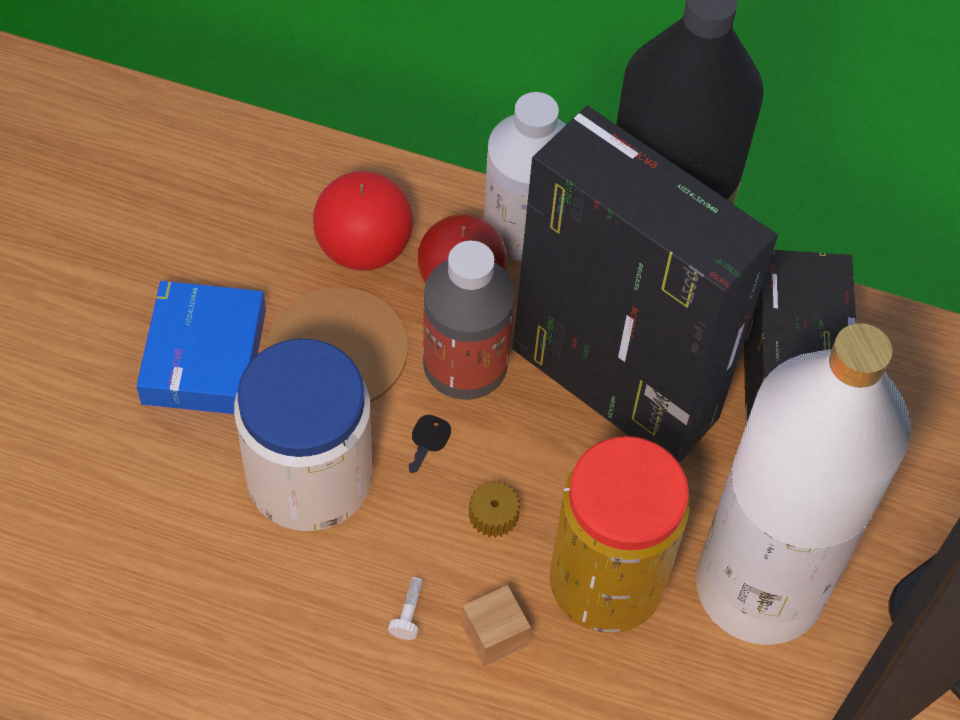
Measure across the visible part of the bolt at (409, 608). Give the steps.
Actual span ≈ 4.1 cm
Edge pixels: (400, 638), (419, 579)
Apparent span = √((419 - 400)² + (638 - 579)²) = 62 px
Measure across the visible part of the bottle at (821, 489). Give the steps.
Actual span ≈ 8.5 cm
Edge pixels: (738, 448), (872, 515)
Apparent span = √((872 - 738)² + (515 - 448)²) = 150 px
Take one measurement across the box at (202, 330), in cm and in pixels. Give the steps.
Actual span ≈ 9.1 cm
Edge pixels: (194, 409), (207, 285)
Apparent span = √((207 - 194)² + (409 - 285)²) = 125 px
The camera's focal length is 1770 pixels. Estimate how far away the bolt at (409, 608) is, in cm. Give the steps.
Distance = focal length · actual span / apparent span = 1770 · 4.1 / 62 = 117.0 cm
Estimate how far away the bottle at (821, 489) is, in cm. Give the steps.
Distance = focal length · actual span / apparent span = 1770 · 8.5 / 150 = 100.3 cm
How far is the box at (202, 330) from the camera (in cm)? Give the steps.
Distance = focal length · actual span / apparent span = 1770 · 9.1 / 125 = 128.9 cm
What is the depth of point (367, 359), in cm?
126.6
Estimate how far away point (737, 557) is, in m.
1.091
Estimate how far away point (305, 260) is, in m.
1.312
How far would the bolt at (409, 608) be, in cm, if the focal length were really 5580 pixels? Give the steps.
Distance = focal length · actual span / apparent span = 5580 · 4.1 / 62 = 369.0 cm
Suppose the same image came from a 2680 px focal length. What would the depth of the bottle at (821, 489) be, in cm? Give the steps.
Distance = focal length · actual span / apparent span = 2680 · 8.5 / 150 = 151.9 cm
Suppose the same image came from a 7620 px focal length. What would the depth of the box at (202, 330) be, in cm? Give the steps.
Distance = focal length · actual span / apparent span = 7620 · 9.1 / 125 = 554.7 cm
